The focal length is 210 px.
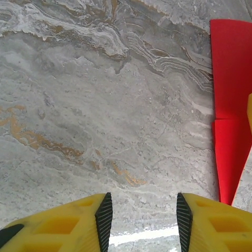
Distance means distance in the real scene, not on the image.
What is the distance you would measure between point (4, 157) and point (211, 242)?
13.4cm

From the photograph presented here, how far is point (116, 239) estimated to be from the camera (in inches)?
6.12

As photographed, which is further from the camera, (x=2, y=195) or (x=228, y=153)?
(x=228, y=153)

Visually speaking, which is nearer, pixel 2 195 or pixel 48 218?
pixel 48 218

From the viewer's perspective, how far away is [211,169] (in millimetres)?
182

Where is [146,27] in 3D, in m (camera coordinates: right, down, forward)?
(0.017, -0.082, 0.172)

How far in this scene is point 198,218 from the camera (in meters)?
0.064

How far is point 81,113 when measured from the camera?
154 millimetres

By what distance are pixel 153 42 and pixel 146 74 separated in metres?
0.028

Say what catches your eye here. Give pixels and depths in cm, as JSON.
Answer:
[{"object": "paper", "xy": [236, 68], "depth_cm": 19.4}]

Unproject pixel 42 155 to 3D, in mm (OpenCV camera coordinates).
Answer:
(-57, 21, 146)

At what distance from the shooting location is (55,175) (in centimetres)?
14.7

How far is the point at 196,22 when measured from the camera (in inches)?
7.34

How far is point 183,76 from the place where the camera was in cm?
17.9

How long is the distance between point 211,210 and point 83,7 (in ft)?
0.530

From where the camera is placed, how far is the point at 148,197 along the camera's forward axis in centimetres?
16.4

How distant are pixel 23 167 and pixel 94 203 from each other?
84 mm

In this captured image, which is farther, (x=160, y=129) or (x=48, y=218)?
(x=160, y=129)
